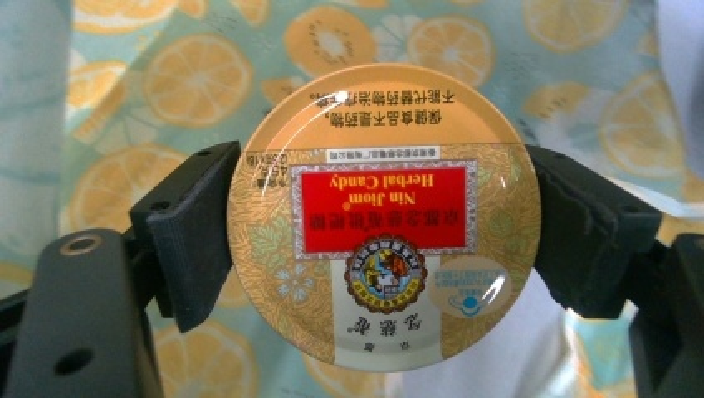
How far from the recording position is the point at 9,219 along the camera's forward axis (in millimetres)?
141

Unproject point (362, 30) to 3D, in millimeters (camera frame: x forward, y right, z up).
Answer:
(196, 6, 92)

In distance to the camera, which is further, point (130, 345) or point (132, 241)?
point (132, 241)

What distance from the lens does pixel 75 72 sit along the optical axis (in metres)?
0.165

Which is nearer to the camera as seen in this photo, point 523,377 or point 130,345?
point 130,345

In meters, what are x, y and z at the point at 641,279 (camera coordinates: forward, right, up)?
(0.067, 0.054, -0.015)

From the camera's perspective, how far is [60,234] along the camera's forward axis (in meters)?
0.143

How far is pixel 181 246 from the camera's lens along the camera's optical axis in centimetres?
7.0

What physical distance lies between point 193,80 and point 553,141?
183 millimetres

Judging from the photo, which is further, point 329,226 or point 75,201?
point 75,201

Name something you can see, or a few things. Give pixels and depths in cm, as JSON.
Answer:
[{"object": "fruit-print bag", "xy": [190, 78], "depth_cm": 17.1}, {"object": "round candy tin", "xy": [382, 218], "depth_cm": 7.6}]

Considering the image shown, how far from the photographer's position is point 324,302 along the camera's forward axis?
7.6 centimetres

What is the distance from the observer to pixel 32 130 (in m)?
0.154

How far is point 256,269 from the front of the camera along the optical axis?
76 millimetres

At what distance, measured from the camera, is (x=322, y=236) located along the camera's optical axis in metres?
0.076

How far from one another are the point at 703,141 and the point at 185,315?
0.278 m

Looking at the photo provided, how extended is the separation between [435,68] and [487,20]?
0.043 metres

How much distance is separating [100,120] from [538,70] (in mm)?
216
